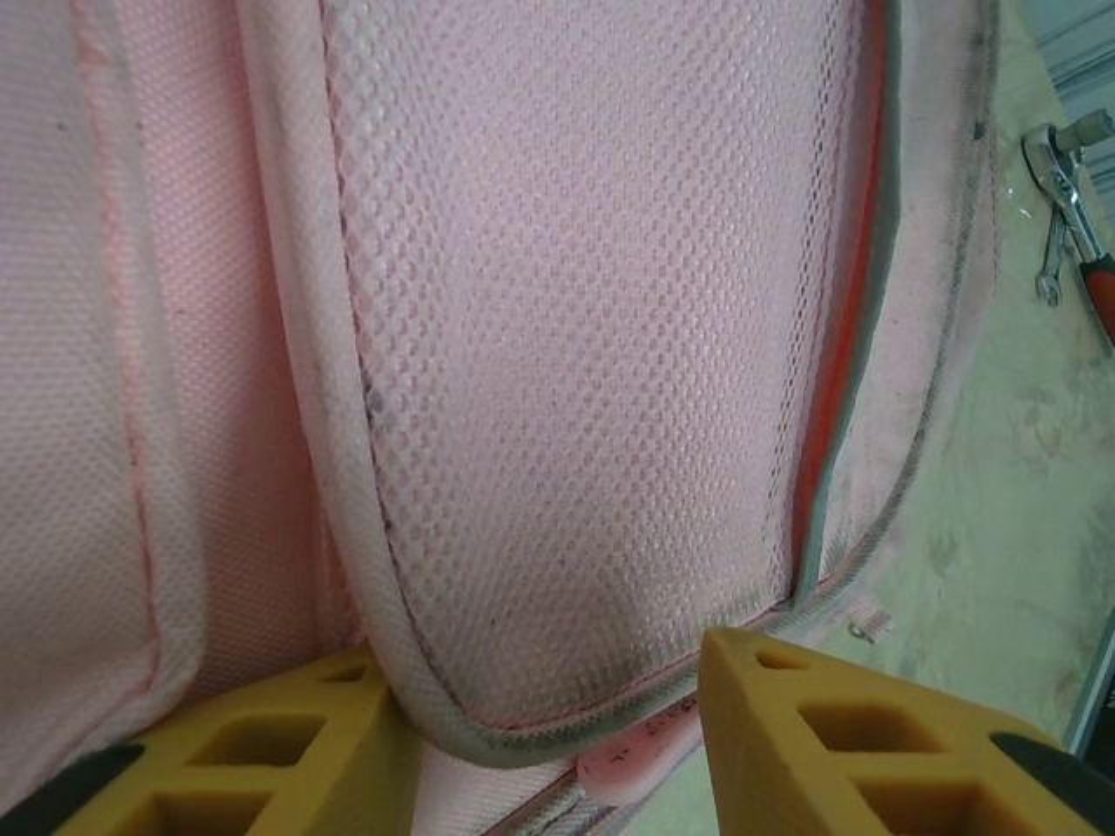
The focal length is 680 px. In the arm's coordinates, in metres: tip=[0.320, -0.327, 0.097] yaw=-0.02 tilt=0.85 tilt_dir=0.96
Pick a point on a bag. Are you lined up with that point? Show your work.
Bag: pixel (509, 343)
Spot straight below the gripper: (556, 661)
Error right in the picture ≈ -0.020 m
Error up in the picture ≈ 0.037 m
Picture right, in the arm's axes = (cos(yaw), sin(yaw)) = (cos(-0.02), sin(-0.02)) = (1.000, -0.020)
Picture up, in the arm's axes = (-sin(yaw), cos(yaw)) = (0.020, 1.000)
Move = error right · picture right + error up · picture up = -0.020 · (1.000, -0.020) + 0.037 · (0.020, 1.000) = (-0.019, 0.037) m
Target = tip + move = (0.320, -0.327) + (-0.019, 0.037) = (0.301, -0.290) m
Length of the move = √((-0.019)² + 0.037²) = 0.042 m
Lined up (within 0.02 m)? 0.042 ≥ 0.02, so no
